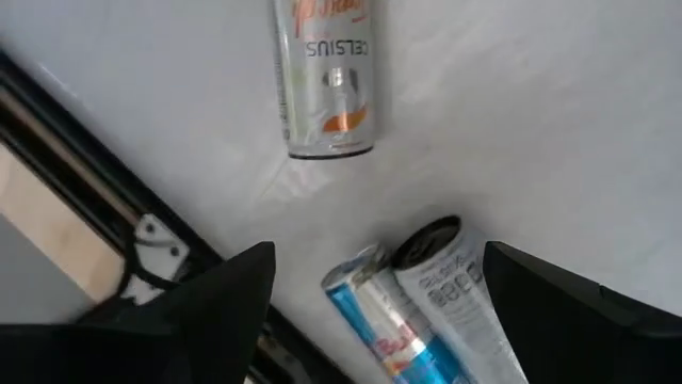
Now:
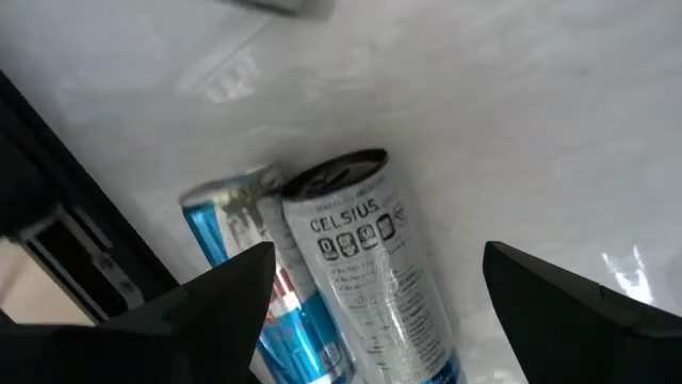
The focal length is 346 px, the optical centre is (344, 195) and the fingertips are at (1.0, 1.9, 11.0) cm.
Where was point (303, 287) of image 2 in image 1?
[424, 332]
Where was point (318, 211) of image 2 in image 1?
[422, 273]
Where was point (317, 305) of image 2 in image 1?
[438, 345]
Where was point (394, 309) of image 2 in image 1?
[501, 336]
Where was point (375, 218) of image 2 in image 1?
[465, 268]
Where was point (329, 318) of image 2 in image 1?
[451, 354]
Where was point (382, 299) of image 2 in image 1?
[489, 329]
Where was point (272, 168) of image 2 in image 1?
[380, 248]
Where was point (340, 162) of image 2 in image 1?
[427, 233]
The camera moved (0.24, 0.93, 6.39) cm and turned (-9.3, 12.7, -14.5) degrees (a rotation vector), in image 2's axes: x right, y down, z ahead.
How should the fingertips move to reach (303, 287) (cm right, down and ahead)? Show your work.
Match in image 1: (424, 332)
Lens distortion: small, but the point shifts too little to triangulate reliably
Depth ≈ 16.2 cm
Right of the camera = (x - centre x) × depth / focal length = (303 - 344) × 16.2 / 346 = -1.9 cm
Down from the camera = (y - centre y) × depth / focal length = (287 - 195) × 16.2 / 346 = 4.3 cm
From the fingertips = (right, down, depth) - fingertips = (-1.9, 4.3, 16.2) - (1.0, 1.9, 11.0) = (-2.9, 2.4, 5.2) cm
Between the fingers? no
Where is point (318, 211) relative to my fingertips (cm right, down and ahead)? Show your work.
Match in image 1: (422, 273)
Lens distortion: small
Without the rotation = (422, 273) rotated by (9.3, -12.7, 14.5) degrees = (330, 222)
Shift in x = 330 - 318 = 12 px
Pixels from centre = 330 - 344 = -14 px
Depth = (focal length × move right - pixels from centre × move ahead) / shift = (346 × 0.24 - (-14) × 6.39) / 12 = (83.04 - (-89.46)) / 12 = 172.5 / 12 = 14.4 cm
Right of the camera = (x - centre x) × depth / focal length = (318 - 344) × 14.4 / 346 = -1.1 cm
Down from the camera = (y - centre y) × depth / focal length = (211 - 195) × 14.4 / 346 = 0.7 cm
From the fingertips = (right, down, depth) - fingertips = (-1.1, 0.7, 14.4) - (1.0, 1.9, 11.0) = (-2.1, -1.2, 3.4) cm
Between the fingers? no
